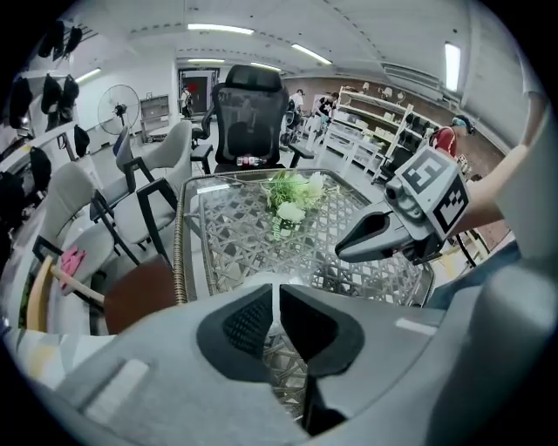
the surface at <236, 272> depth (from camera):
213 millimeters
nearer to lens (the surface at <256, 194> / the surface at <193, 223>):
The surface at <193, 223>
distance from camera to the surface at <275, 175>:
326 millimeters
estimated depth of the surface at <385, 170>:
2235 millimeters
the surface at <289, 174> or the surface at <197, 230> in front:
The surface at <197, 230>
